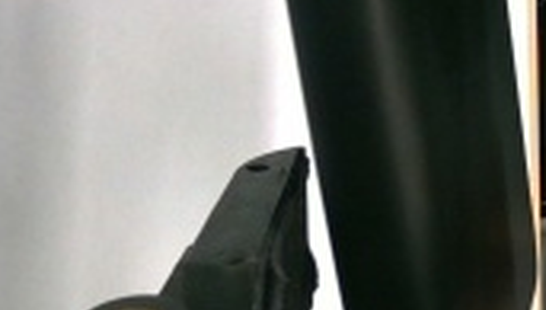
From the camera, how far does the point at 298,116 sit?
235 mm

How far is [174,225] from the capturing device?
0.19 metres

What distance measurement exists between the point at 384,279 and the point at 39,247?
107mm

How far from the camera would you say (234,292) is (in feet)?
0.23

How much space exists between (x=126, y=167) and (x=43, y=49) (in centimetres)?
3.3

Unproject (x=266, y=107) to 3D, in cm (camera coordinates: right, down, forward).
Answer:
(-0.1, -1.5, 22.1)

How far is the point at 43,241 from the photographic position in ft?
0.52

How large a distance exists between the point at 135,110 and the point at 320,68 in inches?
4.70

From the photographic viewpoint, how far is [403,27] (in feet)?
0.21

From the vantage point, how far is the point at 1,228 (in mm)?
149

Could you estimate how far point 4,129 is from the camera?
15.2 centimetres

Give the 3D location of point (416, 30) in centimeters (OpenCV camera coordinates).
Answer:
(1.4, -1.2, 6.7)

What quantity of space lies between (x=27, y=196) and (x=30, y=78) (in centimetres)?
2.5

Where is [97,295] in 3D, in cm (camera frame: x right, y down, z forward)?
(-3.9, 3.2, 16.7)

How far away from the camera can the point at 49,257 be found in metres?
0.16

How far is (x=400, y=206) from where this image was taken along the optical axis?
6.6cm
